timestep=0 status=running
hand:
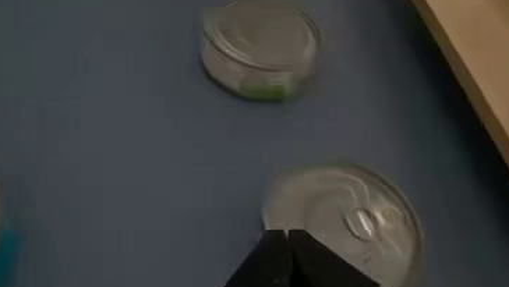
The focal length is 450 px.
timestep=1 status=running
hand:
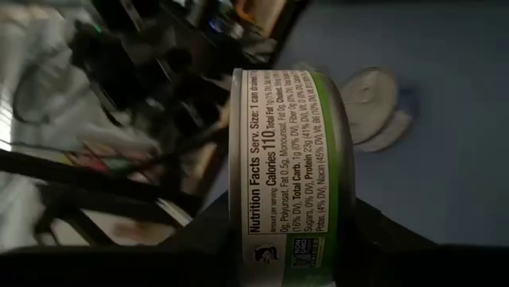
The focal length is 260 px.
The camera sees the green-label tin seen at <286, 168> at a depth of 3 inches.
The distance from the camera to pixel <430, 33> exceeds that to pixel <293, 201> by 7 inches.
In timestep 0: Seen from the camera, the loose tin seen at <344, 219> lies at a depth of 9 inches.
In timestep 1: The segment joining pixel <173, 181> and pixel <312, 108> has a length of 25 inches.
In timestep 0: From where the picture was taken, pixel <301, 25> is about 13 inches away.
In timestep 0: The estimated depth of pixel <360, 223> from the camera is 9 inches.
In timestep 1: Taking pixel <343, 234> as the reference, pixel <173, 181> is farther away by 23 inches.
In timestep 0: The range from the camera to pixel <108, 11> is 14 inches.
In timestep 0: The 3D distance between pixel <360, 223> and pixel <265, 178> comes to 3 inches.
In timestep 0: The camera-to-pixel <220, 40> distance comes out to 12 inches.
